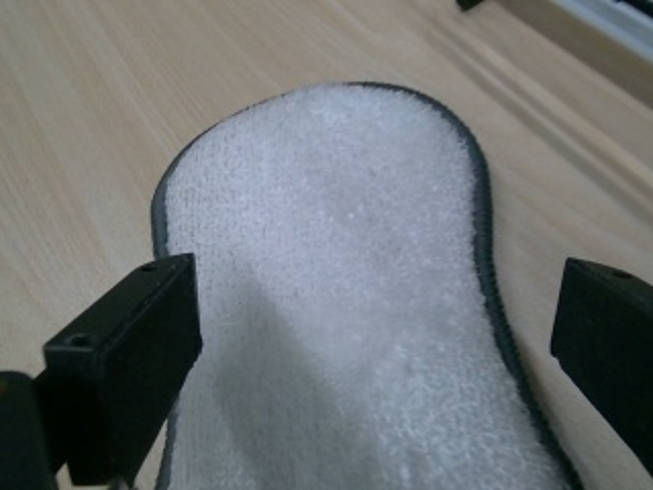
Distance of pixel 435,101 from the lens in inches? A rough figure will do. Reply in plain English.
That's 6 inches.
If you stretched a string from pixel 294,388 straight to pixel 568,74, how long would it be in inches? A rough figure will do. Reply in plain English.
Close to 5 inches.
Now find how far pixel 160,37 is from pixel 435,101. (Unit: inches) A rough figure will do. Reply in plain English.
Roughly 5 inches.
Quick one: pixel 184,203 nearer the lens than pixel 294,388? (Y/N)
N.
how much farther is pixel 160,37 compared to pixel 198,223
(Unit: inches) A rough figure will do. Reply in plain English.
Roughly 2 inches farther from the camera.
